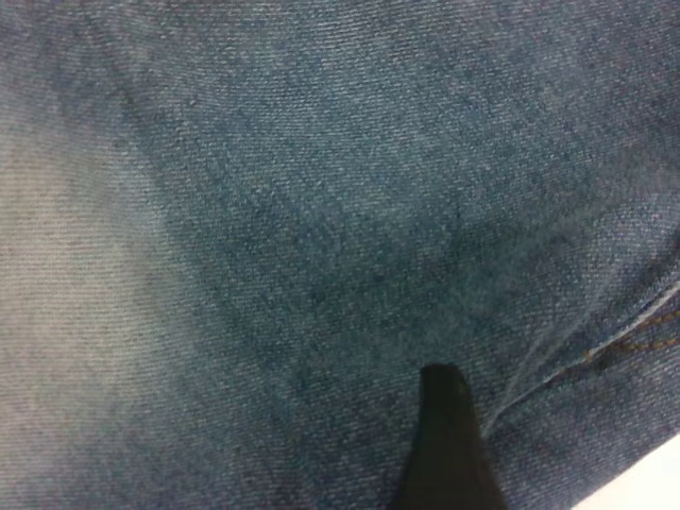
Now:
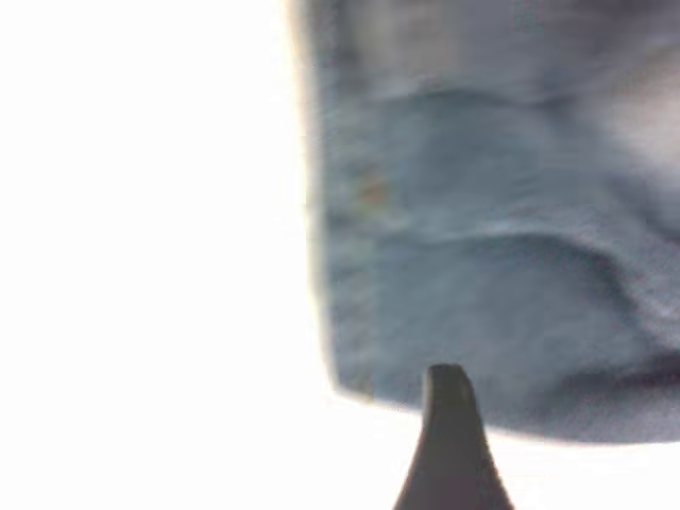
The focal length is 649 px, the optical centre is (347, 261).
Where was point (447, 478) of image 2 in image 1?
on the gripper
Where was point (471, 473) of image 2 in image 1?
on the gripper
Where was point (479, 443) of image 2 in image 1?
on the gripper
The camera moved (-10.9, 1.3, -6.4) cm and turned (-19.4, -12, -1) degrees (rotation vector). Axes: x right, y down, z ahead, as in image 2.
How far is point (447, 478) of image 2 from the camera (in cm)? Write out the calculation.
In image 1: it moves with the camera, so can't triangulate
Estimated depth: about 8.7 cm
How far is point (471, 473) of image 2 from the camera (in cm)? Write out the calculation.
In image 1: it moves with the camera, so can't triangulate
Estimated depth: about 8.9 cm
